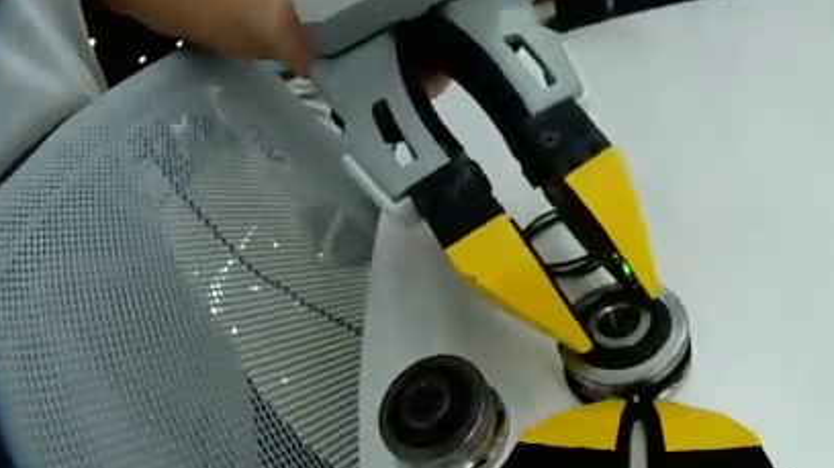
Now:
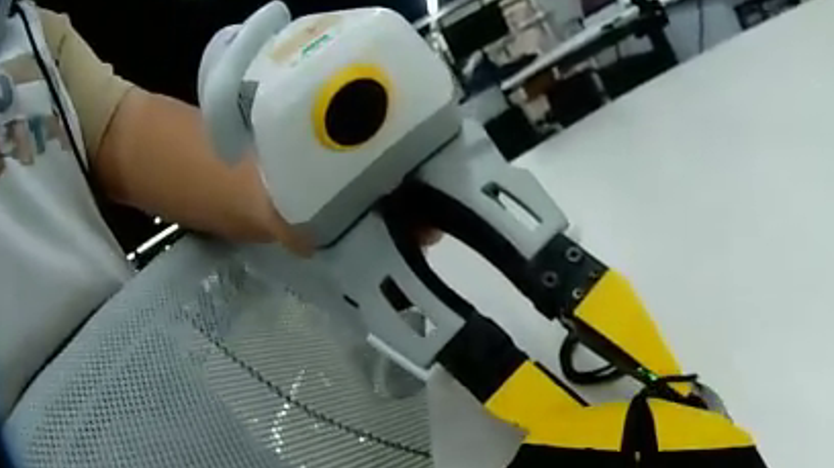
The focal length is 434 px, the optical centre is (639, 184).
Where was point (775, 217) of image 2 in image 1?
[772, 159]
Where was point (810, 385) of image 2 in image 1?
[779, 328]
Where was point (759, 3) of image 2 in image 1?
out of view
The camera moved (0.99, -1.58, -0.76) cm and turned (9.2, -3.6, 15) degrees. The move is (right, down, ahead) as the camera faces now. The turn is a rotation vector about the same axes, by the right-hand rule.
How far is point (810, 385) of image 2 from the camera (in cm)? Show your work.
Same point in image 1: (779, 328)
Lens distortion: too large to triangulate
Depth by eye ≈ 13.3 cm
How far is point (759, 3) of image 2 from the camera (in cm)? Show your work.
Same point in image 1: out of view, so can't triangulate
Depth by eye ≈ 185.9 cm
